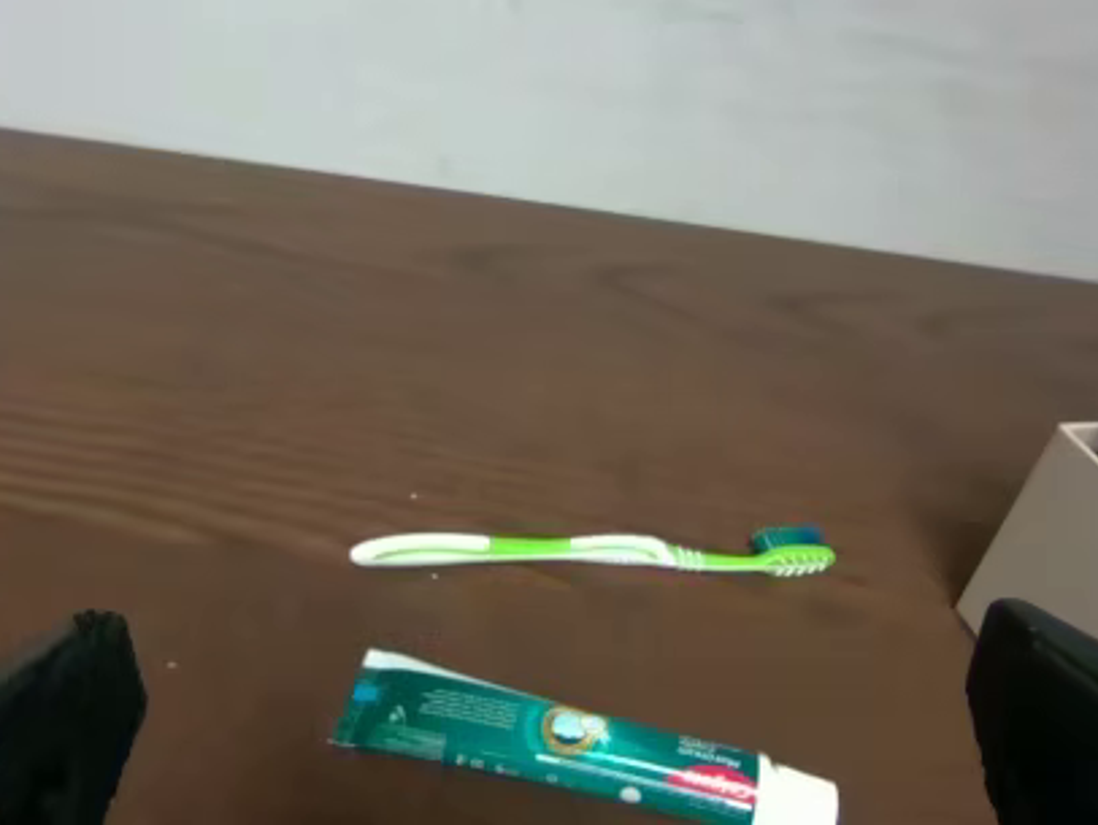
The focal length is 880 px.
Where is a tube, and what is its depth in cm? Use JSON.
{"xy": [434, 715], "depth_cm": 26.0}
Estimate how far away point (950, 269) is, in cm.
61.7
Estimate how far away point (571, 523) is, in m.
0.35
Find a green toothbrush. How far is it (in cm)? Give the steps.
Location: (788, 550)
Opposite edges: (352, 551), (831, 551)
Size in pixels = 831 − 352 = 479 px
Actual size ≈ 18.8 cm
Distance = focal length × actual size ÷ size in pixels = 880 × 18.8 ÷ 479 = 34.5 cm
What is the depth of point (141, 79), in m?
0.58
